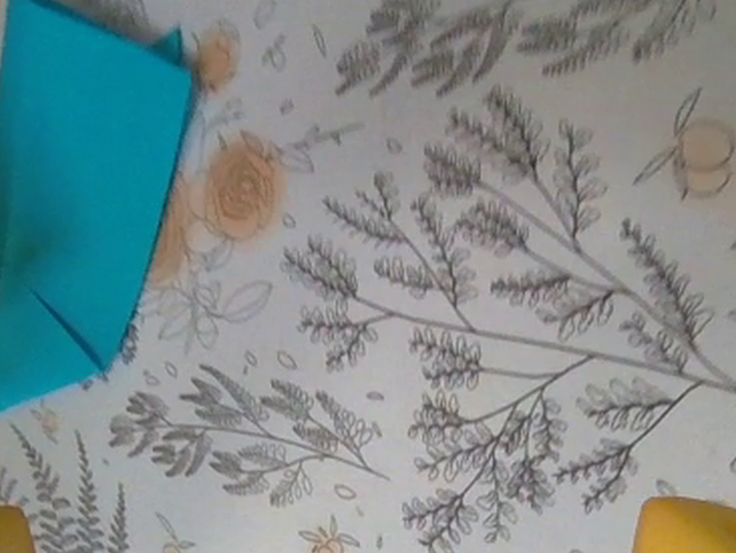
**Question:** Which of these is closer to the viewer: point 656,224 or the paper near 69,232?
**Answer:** point 656,224

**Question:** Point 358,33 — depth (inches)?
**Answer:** 7.5 in

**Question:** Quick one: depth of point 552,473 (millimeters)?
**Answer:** 168 mm

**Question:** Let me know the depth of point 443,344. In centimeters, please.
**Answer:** 18.1 cm

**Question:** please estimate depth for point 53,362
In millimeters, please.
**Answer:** 266 mm

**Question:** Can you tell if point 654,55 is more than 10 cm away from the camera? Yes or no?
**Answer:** yes

